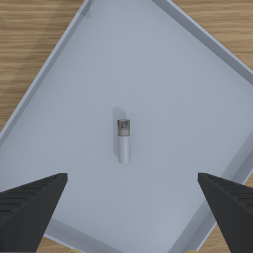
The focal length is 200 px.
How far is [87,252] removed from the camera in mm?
235

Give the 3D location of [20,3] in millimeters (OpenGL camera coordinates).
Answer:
(-109, 127, -206)

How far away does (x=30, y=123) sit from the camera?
22.1 cm

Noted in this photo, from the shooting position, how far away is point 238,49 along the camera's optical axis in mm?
249

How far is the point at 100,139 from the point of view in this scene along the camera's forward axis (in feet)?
0.772

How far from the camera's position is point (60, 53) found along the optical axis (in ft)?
0.707

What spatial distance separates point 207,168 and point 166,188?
61mm

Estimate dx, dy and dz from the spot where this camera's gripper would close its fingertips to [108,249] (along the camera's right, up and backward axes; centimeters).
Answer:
(-2.7, -12.7, -13.1)

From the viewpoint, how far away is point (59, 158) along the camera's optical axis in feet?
0.759

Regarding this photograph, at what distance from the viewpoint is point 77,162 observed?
0.772ft

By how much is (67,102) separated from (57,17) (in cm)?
9.0

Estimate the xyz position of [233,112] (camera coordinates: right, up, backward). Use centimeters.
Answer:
(13.9, 1.9, -25.6)

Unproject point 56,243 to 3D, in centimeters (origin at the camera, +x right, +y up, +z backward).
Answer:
(-8.8, -14.5, -24.9)

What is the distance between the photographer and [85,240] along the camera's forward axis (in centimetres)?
25.1

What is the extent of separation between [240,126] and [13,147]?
0.279 m

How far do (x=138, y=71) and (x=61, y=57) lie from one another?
0.285 ft

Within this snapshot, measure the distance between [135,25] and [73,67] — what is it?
8.5 centimetres

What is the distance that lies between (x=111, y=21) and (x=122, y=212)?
22.8 cm

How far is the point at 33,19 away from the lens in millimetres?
210
